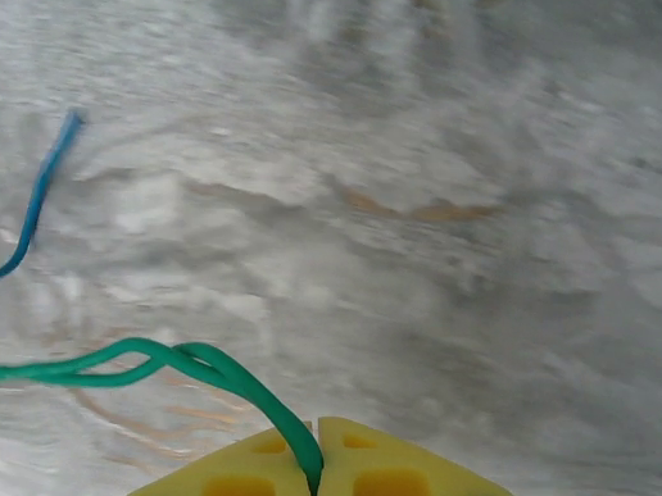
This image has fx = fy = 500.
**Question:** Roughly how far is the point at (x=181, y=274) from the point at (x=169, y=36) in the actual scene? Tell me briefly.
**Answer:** Around 2.6 inches, point to point.

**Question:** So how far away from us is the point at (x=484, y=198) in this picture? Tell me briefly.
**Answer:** Maybe 4.4 inches.

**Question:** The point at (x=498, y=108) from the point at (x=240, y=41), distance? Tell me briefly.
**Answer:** About 2.6 inches.

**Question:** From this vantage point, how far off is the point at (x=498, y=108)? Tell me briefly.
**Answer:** 4.3 inches, roughly.

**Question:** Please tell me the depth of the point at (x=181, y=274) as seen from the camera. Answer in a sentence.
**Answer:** Its depth is about 5.3 inches.

